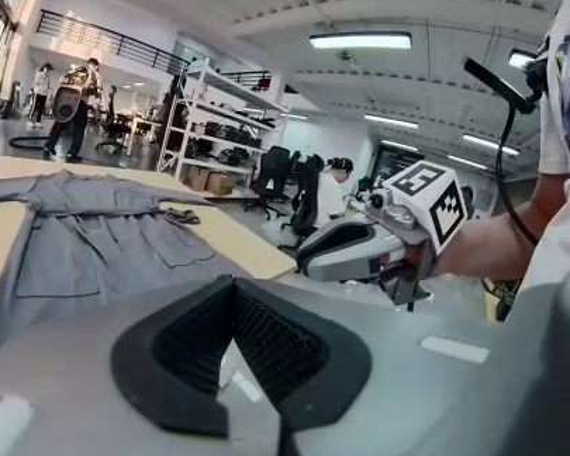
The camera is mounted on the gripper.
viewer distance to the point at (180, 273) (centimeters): 43.6
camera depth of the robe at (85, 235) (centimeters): 34.9
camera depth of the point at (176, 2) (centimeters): 147.0
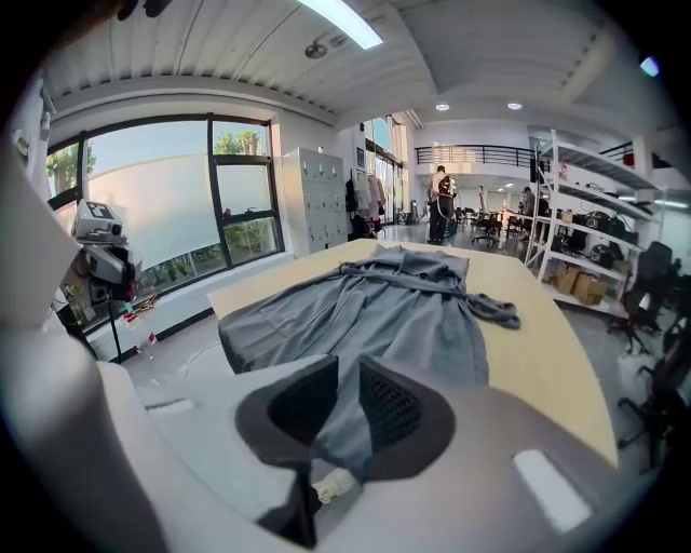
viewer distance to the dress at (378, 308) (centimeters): 33.9
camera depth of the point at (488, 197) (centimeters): 515.0
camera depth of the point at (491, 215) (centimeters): 257.9
